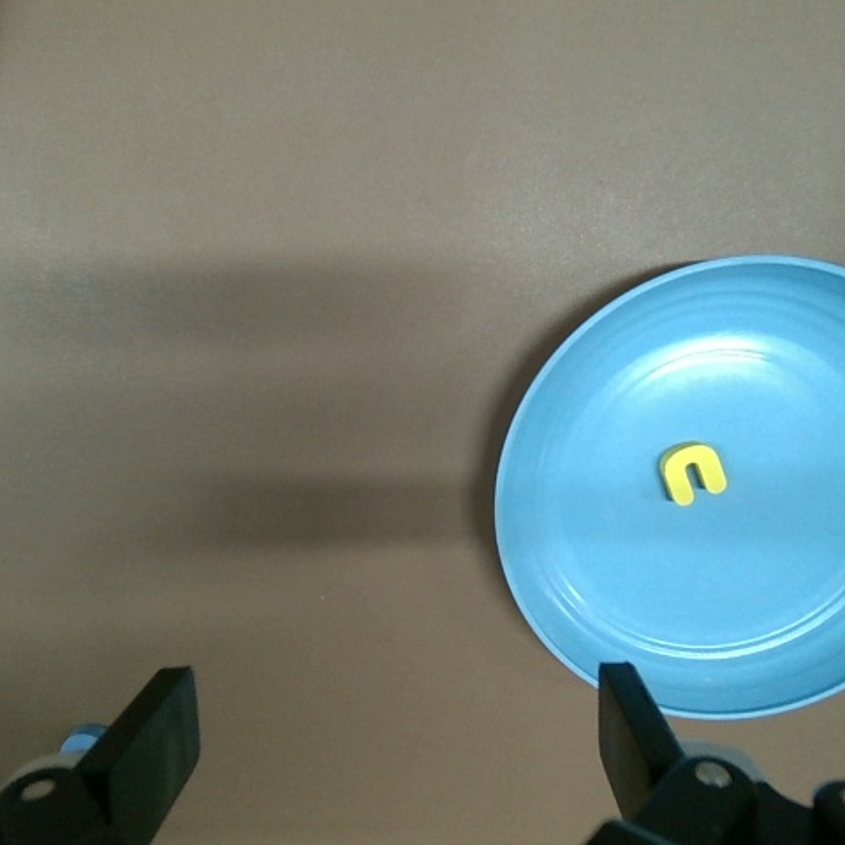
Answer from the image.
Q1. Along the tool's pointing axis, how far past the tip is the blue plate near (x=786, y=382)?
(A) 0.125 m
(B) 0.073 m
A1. A

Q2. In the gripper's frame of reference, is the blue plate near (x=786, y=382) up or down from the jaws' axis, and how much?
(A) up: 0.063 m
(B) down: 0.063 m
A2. A

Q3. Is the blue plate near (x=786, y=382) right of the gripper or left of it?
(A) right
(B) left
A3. A

